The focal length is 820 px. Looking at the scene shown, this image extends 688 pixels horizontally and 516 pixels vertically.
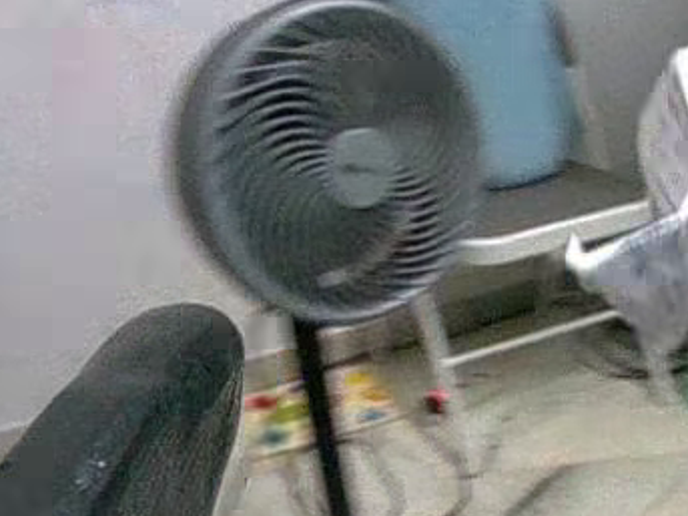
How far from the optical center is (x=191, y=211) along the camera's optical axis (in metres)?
0.621

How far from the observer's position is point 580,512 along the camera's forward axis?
45.06 inches

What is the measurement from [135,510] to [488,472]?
4.077 feet

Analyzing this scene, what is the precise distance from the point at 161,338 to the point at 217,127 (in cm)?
52.2

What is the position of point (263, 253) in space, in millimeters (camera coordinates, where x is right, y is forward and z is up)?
(-59, 631, 2)

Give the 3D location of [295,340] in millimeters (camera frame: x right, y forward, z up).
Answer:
(-45, 800, -80)

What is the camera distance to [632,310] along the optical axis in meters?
0.280

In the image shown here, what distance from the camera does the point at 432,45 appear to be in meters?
0.670

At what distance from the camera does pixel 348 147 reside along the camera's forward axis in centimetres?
64.0

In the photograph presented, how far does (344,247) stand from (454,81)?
16.7 cm

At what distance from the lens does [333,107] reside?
0.638m

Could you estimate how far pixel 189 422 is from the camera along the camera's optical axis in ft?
0.267

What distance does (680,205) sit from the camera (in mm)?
265

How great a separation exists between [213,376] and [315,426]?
760mm

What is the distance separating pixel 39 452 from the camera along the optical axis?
67 mm

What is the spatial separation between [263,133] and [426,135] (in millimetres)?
142

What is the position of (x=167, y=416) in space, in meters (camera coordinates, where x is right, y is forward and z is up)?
(-0.016, 0.075, -0.014)

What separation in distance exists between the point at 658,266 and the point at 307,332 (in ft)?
1.799
